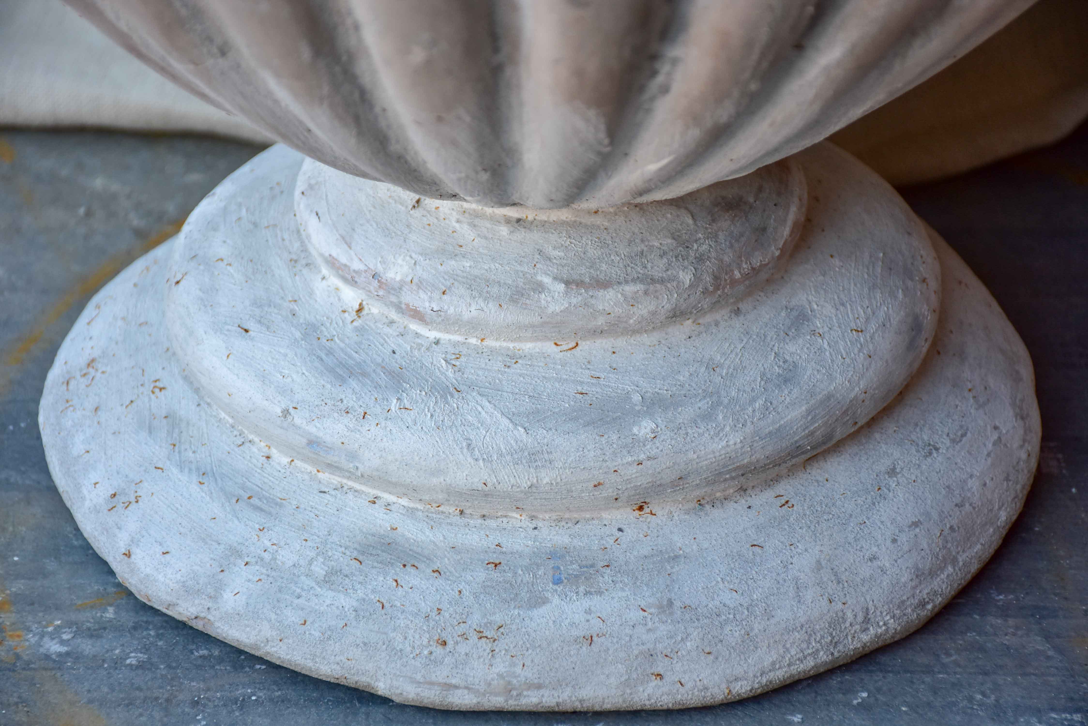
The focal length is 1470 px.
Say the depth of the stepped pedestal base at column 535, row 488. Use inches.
The estimated depth of the stepped pedestal base at column 535, row 488 from the camera is 16.0 inches.

